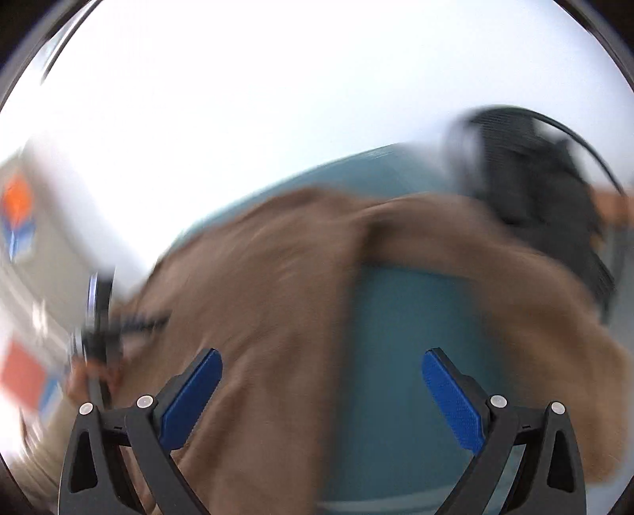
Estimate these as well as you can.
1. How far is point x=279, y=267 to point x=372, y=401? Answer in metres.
0.171 metres
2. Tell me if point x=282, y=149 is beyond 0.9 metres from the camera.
Nope
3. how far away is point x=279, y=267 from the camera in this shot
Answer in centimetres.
27.3 centimetres
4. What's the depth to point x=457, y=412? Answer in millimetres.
69 millimetres
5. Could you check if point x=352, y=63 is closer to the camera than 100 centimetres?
Yep
